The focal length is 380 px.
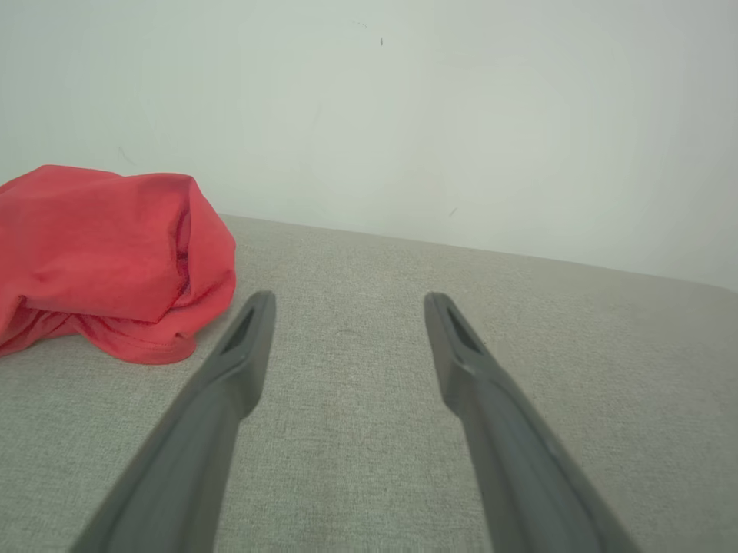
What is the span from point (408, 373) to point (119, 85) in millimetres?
619

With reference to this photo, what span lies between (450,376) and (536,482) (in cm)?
2.9

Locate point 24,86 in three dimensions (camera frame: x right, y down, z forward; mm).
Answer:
(-541, -303, 521)

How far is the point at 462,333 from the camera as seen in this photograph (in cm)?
9.3

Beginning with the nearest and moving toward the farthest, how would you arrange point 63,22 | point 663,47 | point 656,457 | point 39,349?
point 39,349, point 656,457, point 63,22, point 663,47

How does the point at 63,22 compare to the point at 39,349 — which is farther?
the point at 63,22

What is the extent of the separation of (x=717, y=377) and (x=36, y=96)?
3.095ft

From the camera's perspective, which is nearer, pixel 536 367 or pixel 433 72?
pixel 536 367

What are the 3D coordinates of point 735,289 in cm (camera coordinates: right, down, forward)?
(80.5, 3.0, 84.5)

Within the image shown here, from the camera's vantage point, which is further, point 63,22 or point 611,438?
point 63,22

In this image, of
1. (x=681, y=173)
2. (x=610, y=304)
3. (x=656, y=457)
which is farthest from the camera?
(x=681, y=173)

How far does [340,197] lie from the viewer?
66.4 centimetres

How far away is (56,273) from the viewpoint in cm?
22.1

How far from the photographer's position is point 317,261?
0.391 m

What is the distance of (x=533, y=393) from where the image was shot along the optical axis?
11.08 inches

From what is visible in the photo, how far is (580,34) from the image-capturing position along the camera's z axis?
589 mm

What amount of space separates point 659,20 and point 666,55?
56 millimetres

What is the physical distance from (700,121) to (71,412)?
955 mm

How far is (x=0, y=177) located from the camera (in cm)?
57.2

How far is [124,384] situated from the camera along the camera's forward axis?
0.723 feet

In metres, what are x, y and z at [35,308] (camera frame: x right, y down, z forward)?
(-0.215, 0.020, 0.213)

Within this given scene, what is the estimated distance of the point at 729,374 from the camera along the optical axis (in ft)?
1.155

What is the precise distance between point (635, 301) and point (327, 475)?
1.387ft
